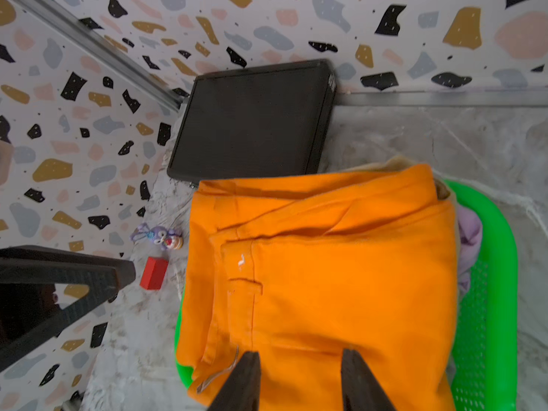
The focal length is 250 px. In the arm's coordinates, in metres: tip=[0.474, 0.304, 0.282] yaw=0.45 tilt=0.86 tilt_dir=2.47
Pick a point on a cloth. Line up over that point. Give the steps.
Cloth: at (323, 262)
Where the gripper would land: (375, 329)
Gap right in the image ≈ -0.043 m
Gap up in the image ≈ 0.053 m
Image right, in the arm's axes = (cos(yaw), sin(yaw)) = (cos(0.45), sin(0.45)) = (0.900, 0.435)
Image up, in the arm's axes = (-sin(yaw), cos(yaw)) = (-0.435, 0.900)
Move = gap right × image right + gap up × image up = -0.043 × (0.900, 0.435) + 0.053 × (-0.435, 0.900) = (-0.062, 0.029) m
Goal = tip + move = (0.474, 0.304) + (-0.062, 0.029) = (0.412, 0.333) m
Length of the move = √((-0.062)² + 0.029²) = 0.068 m
Lined up already (within 0.02 m)? 0.068 ≥ 0.02, so no
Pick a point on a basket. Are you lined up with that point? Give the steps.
Basket: at (484, 385)
Where the gripper would land: (375, 329)
Gap right in the image ≈ 0.077 m
Gap up in the image ≈ -0.042 m
Image right, in the arm's axes = (cos(yaw), sin(yaw)) = (cos(0.45), sin(0.45)) = (0.900, 0.435)
Image up, in the arm's axes = (-sin(yaw), cos(yaw)) = (-0.435, 0.900)
Move = gap right × image right + gap up × image up = 0.077 × (0.900, 0.435) + (-0.042) × (-0.435, 0.900) = (0.088, -0.004) m
Goal = tip + move = (0.474, 0.304) + (0.088, -0.004) = (0.562, 0.300) m
Length of the move = √(0.088² + (-0.004)²) = 0.088 m
Lined up (within 0.02 m)? 0.088 ≥ 0.02, so no
